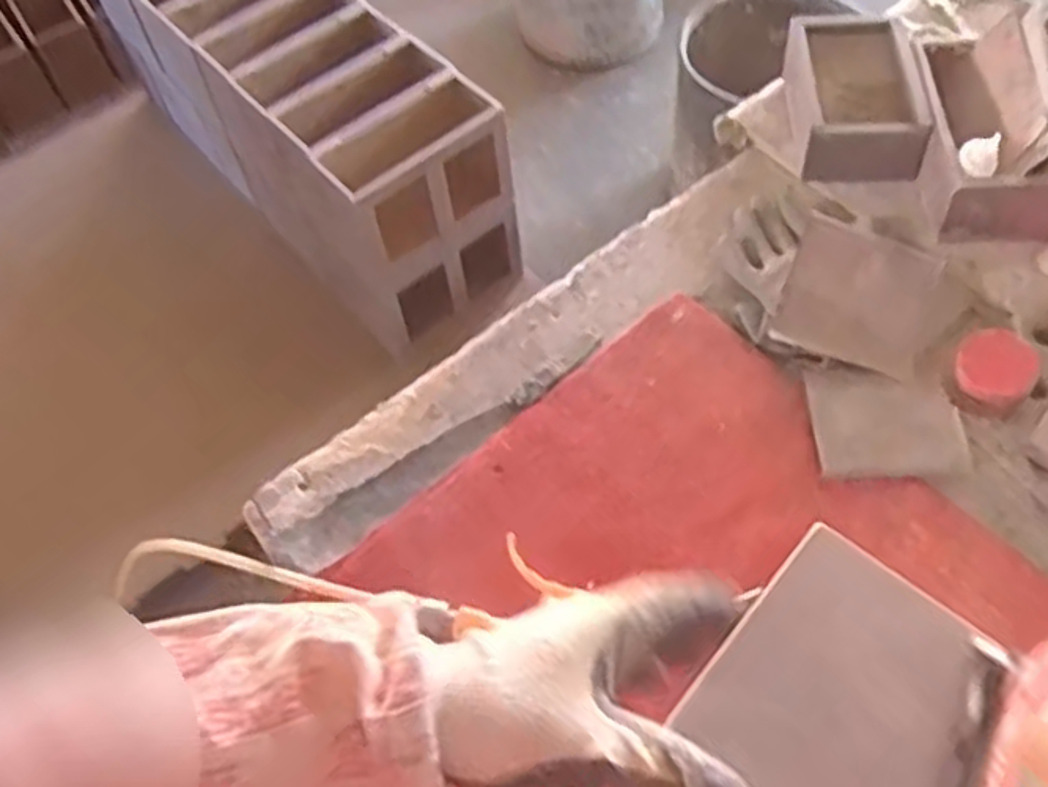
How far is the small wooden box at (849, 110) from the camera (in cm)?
88.0
